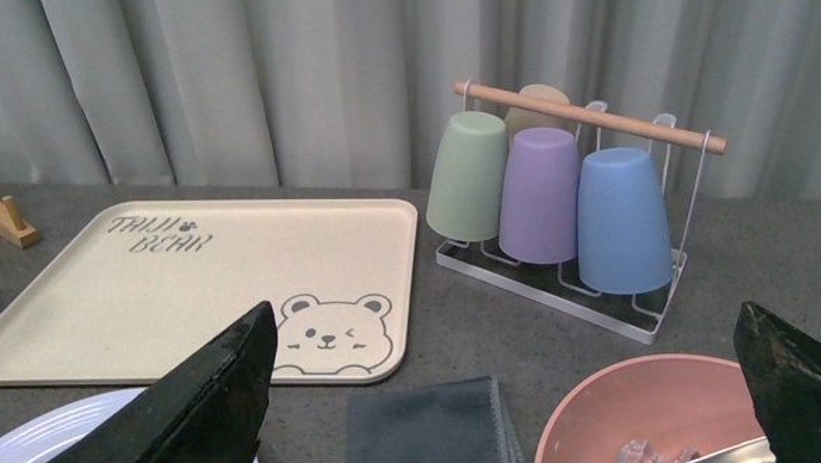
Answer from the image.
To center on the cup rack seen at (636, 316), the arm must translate right.
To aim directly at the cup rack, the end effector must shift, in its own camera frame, down.
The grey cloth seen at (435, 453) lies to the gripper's left.
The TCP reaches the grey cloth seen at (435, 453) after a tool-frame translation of 0.019 m left, 0.286 m down and 0.170 m forward.
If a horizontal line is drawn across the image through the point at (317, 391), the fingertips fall above it.
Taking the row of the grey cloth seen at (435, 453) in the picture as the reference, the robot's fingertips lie above it.
